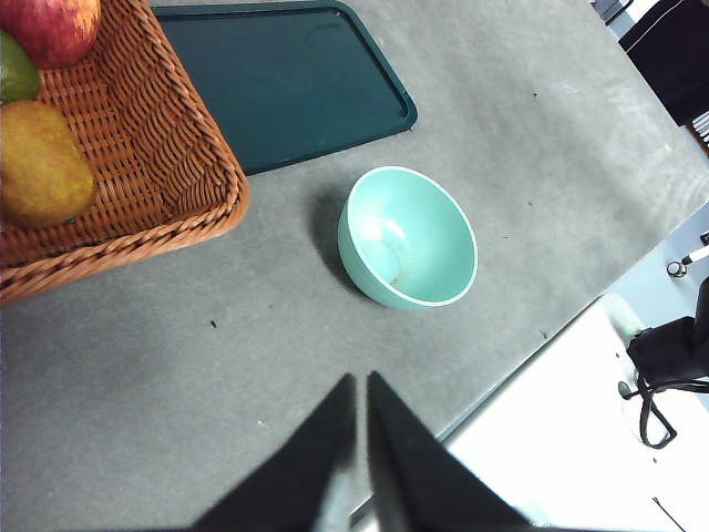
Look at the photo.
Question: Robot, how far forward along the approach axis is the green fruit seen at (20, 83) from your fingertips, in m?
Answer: 0.203 metres

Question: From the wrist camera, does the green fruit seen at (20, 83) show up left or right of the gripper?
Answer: left

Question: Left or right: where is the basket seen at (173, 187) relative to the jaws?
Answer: left

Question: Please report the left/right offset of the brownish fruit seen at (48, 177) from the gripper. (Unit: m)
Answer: 0.170 metres left

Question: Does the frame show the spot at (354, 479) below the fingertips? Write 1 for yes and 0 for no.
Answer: 1

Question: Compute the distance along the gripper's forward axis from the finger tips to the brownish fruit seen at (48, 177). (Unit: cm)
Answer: 16.6 centimetres

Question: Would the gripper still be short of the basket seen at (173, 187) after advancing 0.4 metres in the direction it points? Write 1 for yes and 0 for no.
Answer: 0

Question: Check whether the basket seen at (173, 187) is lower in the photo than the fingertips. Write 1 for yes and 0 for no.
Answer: 0

